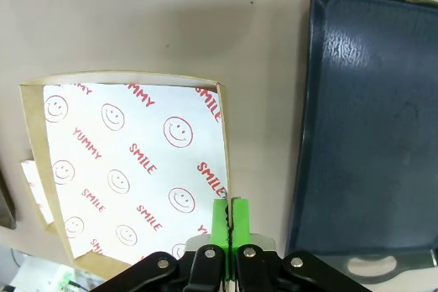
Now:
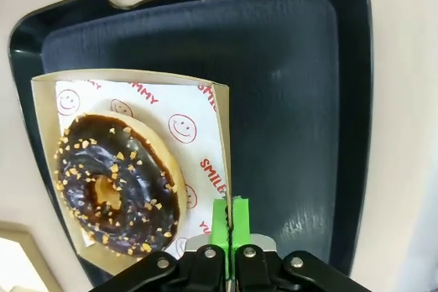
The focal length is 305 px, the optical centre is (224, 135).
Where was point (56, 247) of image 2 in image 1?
[248, 191]
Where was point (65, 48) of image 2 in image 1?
[350, 11]
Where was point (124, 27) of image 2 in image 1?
[401, 12]
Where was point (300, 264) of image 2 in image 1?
on the gripper
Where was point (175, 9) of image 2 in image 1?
[434, 12]
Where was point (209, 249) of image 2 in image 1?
on the gripper
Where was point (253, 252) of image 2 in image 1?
on the gripper
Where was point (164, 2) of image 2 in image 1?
[429, 5]
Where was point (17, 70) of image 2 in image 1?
[314, 16]
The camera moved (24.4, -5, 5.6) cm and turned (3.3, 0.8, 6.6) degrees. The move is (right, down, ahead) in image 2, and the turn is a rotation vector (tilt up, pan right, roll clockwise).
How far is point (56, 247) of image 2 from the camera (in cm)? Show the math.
Match in image 1: (248, 191)
Lens distortion: too large to triangulate
Estimated depth: about 32.5 cm
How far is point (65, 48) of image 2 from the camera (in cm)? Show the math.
Match in image 1: (350, 11)
Lens distortion: too large to triangulate
Estimated depth: about 22.7 cm
